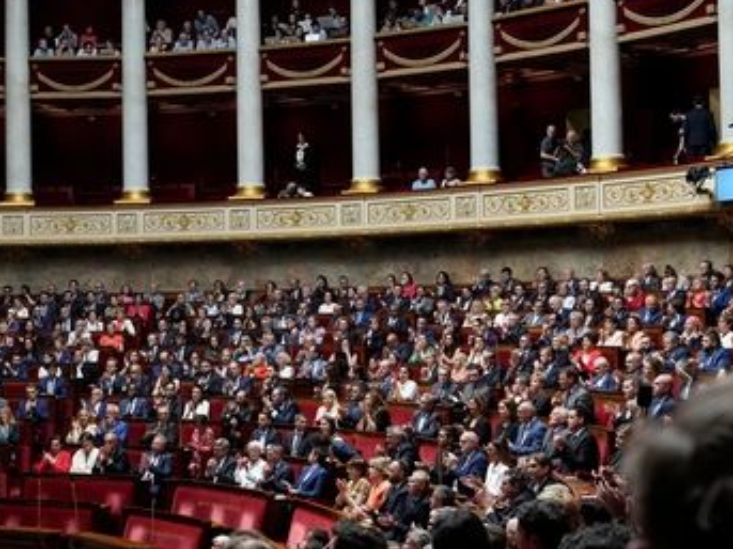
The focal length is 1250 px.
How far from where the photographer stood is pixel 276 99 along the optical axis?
29.0 meters

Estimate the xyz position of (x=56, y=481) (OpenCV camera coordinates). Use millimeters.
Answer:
(-4030, 2696, 16095)

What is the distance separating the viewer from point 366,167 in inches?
1038

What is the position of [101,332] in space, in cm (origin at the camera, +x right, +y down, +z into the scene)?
(-482, 105, 2252)

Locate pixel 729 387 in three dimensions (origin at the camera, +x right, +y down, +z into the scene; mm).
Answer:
(359, 112, 1263)

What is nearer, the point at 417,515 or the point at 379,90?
the point at 417,515

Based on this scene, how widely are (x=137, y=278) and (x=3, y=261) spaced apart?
305 centimetres

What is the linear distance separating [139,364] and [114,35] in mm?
13055

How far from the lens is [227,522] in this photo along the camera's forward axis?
1426cm

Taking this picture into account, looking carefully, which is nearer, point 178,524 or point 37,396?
point 178,524

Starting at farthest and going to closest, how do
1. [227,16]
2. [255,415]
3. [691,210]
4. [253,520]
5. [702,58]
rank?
[227,16], [702,58], [691,210], [255,415], [253,520]

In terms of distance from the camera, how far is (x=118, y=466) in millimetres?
16416

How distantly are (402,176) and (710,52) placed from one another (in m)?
7.25

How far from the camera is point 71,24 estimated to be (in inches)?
1210

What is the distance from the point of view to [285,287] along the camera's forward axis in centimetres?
2587

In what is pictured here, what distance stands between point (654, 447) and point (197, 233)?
25907 millimetres

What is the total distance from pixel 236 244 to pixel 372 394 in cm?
1151

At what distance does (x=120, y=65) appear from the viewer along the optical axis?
2860 cm

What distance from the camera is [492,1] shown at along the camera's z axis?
83.7ft

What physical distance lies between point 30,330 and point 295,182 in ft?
28.5

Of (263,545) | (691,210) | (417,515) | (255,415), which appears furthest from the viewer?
(691,210)

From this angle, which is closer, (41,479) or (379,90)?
(41,479)

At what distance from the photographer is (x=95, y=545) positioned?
13820 millimetres
